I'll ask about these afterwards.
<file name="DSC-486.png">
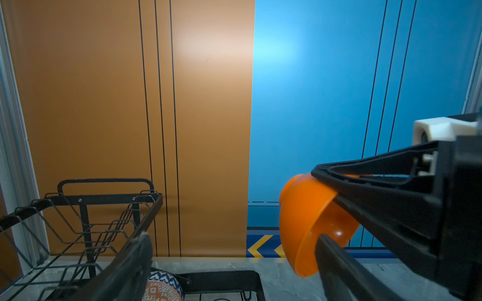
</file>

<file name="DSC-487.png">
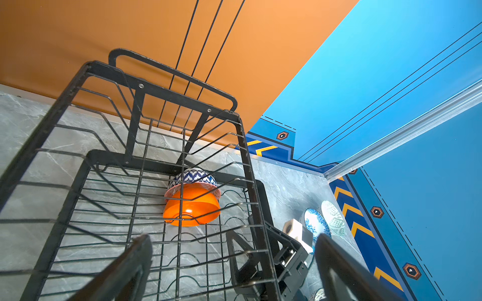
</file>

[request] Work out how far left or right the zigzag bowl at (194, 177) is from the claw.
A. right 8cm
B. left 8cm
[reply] B.
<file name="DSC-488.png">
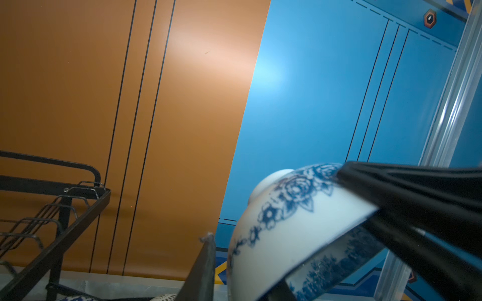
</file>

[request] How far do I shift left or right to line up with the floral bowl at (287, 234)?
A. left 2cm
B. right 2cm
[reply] B.
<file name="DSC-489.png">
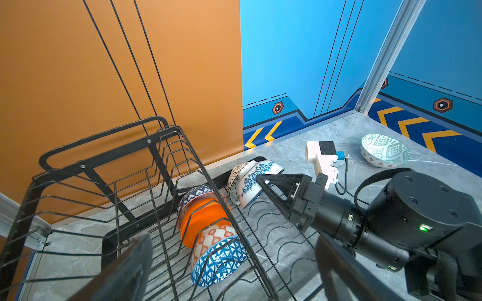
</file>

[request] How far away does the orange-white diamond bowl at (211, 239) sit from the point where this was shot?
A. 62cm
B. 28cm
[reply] B.
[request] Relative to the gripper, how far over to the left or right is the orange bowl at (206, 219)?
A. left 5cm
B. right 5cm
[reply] A.
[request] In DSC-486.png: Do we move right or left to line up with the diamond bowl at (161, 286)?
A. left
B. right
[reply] A.
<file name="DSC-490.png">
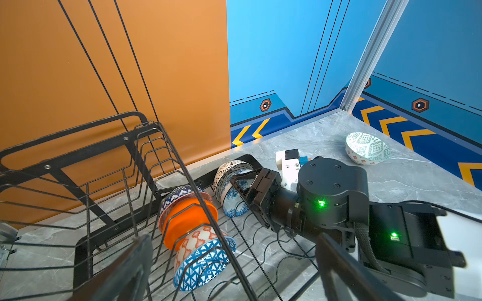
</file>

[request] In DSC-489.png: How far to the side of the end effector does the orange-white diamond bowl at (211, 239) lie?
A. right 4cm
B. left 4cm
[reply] B.
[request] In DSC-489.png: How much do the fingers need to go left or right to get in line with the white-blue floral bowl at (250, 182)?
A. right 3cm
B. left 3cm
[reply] A.
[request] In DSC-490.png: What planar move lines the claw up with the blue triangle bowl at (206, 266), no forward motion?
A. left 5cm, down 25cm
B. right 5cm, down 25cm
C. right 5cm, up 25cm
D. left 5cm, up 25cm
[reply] A.
